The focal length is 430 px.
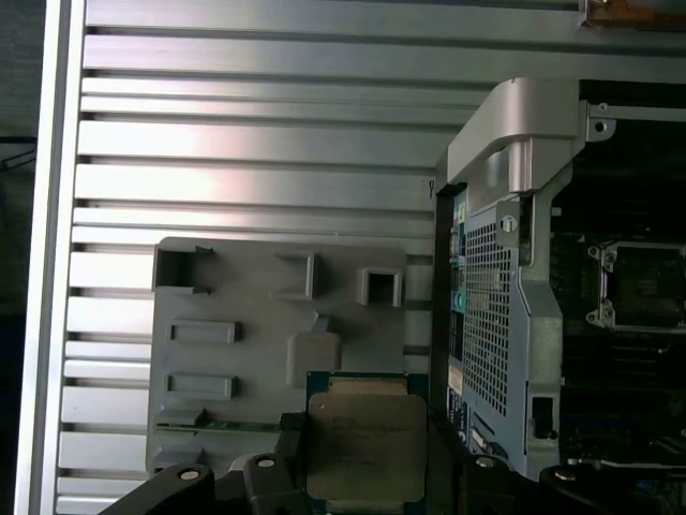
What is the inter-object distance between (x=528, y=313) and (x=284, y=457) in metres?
0.142

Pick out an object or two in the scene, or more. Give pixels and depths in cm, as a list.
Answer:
- grey fixture tray (248, 354): 36.8 cm

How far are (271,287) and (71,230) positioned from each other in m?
0.191

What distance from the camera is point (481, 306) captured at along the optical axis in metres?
0.280

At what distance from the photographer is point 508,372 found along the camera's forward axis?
0.230m

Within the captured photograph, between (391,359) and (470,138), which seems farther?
(391,359)

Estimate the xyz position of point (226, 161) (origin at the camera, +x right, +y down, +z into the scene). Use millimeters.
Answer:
(-103, -90, 382)

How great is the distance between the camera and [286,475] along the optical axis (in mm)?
102

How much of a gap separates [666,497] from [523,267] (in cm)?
26.8

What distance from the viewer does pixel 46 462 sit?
0.371 meters

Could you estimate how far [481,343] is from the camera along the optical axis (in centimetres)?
27.7

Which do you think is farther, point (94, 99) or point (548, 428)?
point (94, 99)

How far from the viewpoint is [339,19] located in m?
0.388

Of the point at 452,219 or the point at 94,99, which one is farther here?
the point at 94,99

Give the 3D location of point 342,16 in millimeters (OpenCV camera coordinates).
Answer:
(1, -225, 388)

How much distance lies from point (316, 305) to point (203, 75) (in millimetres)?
233

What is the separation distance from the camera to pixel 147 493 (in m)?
0.093

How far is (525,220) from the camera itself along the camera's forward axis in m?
0.224
